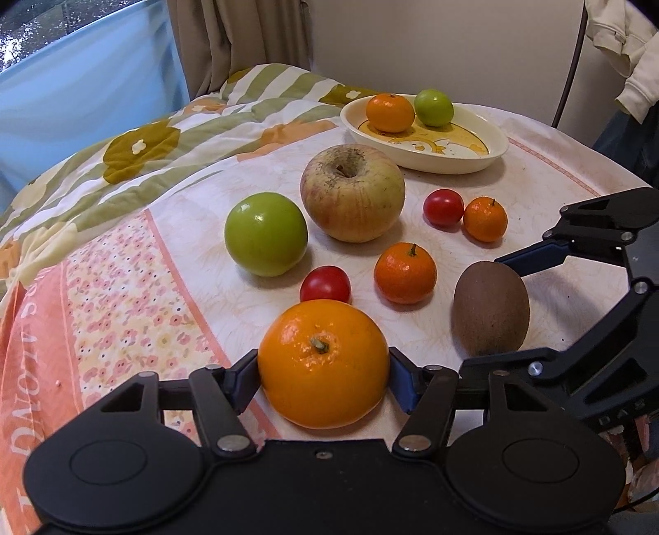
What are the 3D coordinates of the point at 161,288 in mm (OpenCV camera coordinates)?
(-123, 2, 209)

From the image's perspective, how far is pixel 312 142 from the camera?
0.34 metres

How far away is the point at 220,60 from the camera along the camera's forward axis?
0.92 meters

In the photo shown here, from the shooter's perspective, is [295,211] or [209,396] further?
[295,211]

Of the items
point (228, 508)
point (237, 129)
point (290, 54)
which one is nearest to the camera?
point (228, 508)

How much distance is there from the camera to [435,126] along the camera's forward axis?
1.159 ft

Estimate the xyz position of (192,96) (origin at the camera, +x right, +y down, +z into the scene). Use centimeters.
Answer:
(-57.9, -83.2, 107.0)

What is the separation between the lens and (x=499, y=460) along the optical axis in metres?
0.05

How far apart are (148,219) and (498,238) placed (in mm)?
325

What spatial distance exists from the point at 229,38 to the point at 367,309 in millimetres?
1242

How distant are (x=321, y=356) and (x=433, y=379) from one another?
0.146 feet

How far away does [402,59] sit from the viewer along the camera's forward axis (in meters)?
0.93

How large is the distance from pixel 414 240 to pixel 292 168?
152mm

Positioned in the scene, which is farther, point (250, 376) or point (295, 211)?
point (295, 211)

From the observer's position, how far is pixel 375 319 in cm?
18.7

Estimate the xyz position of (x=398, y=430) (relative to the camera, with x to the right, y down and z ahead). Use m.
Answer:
(0.038, 0.075, 0.144)

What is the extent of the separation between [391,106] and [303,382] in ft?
1.07

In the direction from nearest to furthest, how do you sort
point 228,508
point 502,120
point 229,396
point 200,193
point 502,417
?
point 228,508
point 502,417
point 229,396
point 200,193
point 502,120

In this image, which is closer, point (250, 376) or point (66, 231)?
point (250, 376)

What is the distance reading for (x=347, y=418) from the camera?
0.12 meters

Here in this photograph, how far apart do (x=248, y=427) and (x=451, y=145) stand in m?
0.36

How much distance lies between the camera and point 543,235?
6.36 inches

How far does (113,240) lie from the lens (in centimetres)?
25.1
